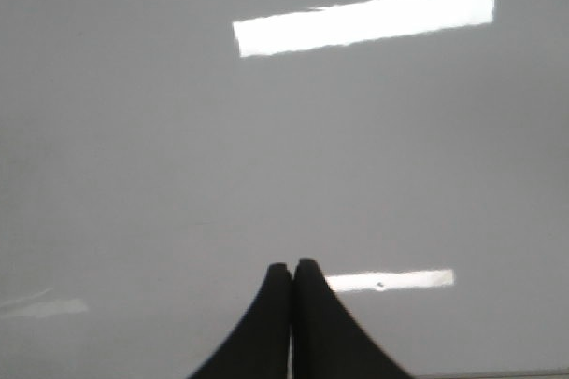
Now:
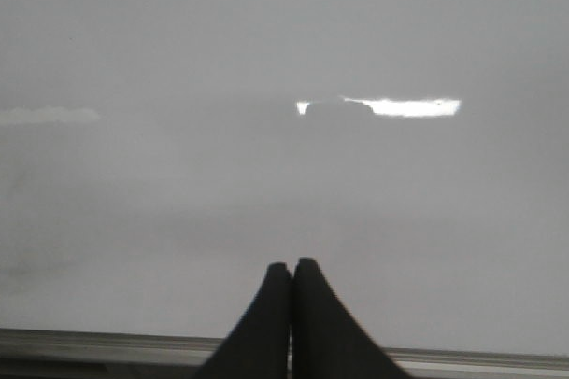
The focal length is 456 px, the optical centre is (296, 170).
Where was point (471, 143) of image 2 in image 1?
[428, 139]
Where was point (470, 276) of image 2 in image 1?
[452, 276]
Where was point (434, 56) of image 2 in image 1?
[382, 68]
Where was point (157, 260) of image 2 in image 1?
[116, 289]
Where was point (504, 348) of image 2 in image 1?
[508, 362]
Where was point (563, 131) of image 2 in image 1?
[511, 121]
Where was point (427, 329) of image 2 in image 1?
[416, 344]
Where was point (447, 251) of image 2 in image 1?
[423, 249]
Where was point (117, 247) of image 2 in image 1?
[75, 277]
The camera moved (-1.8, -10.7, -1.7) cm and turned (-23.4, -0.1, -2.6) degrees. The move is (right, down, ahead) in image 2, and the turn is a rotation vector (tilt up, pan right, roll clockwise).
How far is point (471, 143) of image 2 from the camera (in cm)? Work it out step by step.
Same point in image 1: (428, 139)
Lens distortion: small
With the camera's turn undone = (428, 139) rotated by (23.4, 0.1, 2.6) degrees = (451, -58)
Shift in y = -58 - 143 = -201 px
Pixels from centre = -58 - 170 = -228 px
Depth = (focal length · move down - pixels from centre · move ahead) / shift = (456 · (-10.7) - (-228) · (-1.7)) / (-201) = (-4879.2 - 387.6) / (-201) = -5266.8 / (-201) = 26.2 cm
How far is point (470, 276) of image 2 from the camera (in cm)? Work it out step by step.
Same point in image 1: (452, 276)
Lens distortion: small
With the camera's turn undone = (452, 276) rotated by (23.4, 0.1, 2.6) degrees = (450, 94)
Shift in y = 94 - 276 = -182 px
Pixels from centre = 94 - 170 = -76 px
Depth = (focal length · move down - pixels from centre · move ahead) / shift = (456 · (-10.7) - (-76) · (-1.7)) / (-182) = (-4879.2 - 129.2) / (-182) = -5008.4 / (-182) = 27.5 cm
